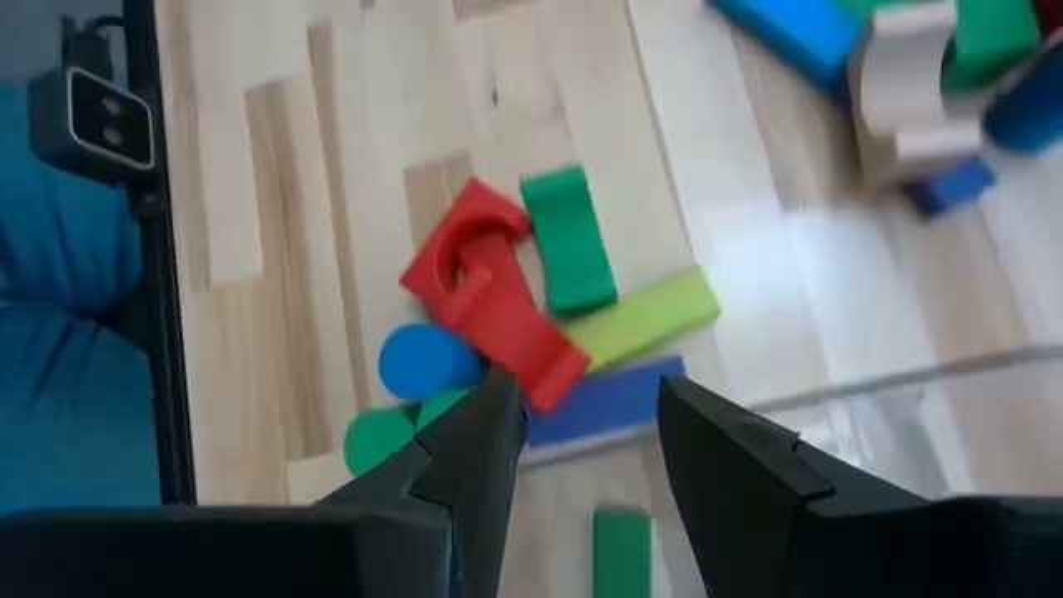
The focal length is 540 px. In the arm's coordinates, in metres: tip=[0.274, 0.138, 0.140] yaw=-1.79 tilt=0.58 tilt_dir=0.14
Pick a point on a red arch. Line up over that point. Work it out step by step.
Red arch: pixel (484, 283)
Going straight down, the gripper lands at: (632, 397)
Error right in the image ≈ -0.057 m
Error up in the image ≈ 0.046 m
Image right, in the arm's axes = (cos(yaw), sin(yaw)) = (cos(-1.79), sin(-1.79)) = (-0.217, -0.976)
Image up, in the arm's axes = (-sin(yaw), cos(yaw)) = (0.976, -0.217)
Move = error right × image right + error up × image up = -0.057 × (-0.217, -0.976) + 0.046 × (0.976, -0.217) = (0.057, 0.046) m
Target = tip + move = (0.274, 0.138) + (0.057, 0.046) = (0.331, 0.184) m
Length of the move = √(0.057² + 0.046²) = 0.073 m
Already lined up (within 0.02 m)? 0.073 ≥ 0.02, so no
